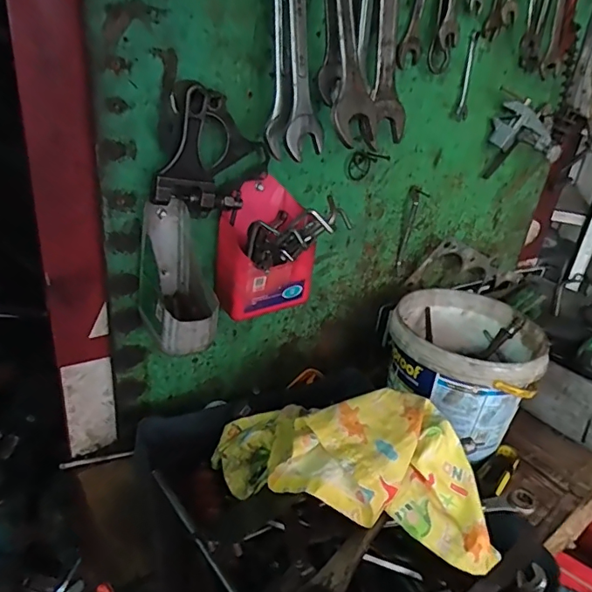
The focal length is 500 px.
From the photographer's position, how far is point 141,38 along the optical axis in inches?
18.01

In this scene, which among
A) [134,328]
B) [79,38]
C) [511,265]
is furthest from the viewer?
[511,265]

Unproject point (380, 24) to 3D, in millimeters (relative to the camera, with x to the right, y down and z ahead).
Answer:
(93, -300, 556)

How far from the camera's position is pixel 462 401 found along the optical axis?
0.640m

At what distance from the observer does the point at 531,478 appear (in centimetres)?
71.3

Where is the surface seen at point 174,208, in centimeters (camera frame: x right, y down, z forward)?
(-13.1, -9.4, 54.1)

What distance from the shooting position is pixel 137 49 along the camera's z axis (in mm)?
457

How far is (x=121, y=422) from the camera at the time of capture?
65.9 centimetres

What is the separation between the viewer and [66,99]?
1.526 ft

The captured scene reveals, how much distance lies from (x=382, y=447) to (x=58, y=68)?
0.477 meters

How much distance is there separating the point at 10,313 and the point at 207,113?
1123 mm

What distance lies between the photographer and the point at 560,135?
33.42 inches

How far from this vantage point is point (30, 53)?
0.434m

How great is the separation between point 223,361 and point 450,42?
0.507 meters

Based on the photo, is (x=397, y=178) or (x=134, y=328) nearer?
(x=134, y=328)

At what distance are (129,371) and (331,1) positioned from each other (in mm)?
466

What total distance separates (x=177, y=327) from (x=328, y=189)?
28.2 cm

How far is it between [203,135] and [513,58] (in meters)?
0.518

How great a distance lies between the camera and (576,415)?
0.738 metres

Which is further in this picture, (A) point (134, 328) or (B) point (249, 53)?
(A) point (134, 328)

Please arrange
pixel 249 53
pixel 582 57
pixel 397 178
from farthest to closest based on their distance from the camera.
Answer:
pixel 582 57, pixel 397 178, pixel 249 53

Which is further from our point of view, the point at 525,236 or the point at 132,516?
the point at 525,236

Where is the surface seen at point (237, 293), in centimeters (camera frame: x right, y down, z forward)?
(-6.6, -0.2, 57.2)
